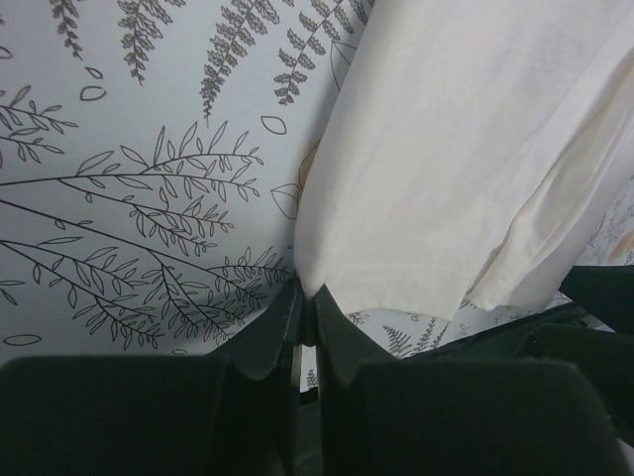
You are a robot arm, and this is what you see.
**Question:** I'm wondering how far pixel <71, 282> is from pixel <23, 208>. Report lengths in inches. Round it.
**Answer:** 1

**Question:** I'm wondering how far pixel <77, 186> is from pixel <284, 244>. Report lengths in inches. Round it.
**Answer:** 3

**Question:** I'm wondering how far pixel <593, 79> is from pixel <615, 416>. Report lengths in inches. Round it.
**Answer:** 8

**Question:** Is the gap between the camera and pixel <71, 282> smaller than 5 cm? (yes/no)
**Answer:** no

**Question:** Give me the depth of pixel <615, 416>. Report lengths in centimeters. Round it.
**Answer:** 24

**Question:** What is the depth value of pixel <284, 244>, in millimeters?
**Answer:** 137

